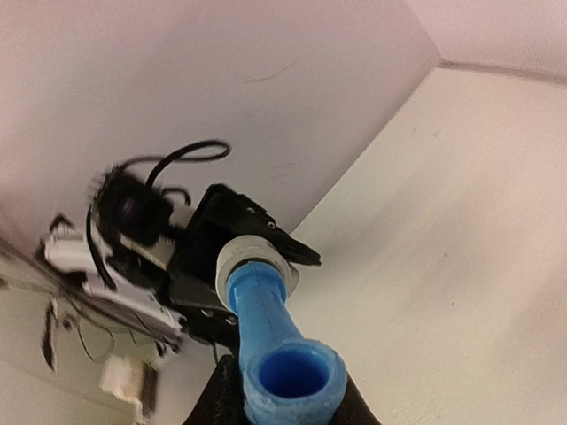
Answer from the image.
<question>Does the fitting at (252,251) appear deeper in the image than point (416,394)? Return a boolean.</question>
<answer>False</answer>
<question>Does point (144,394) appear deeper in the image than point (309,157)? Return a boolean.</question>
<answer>True</answer>
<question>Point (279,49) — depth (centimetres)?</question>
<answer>~56.1 cm</answer>
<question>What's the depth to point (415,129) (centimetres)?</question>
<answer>~56.5 cm</answer>
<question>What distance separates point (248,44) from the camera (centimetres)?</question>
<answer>~54.2 cm</answer>
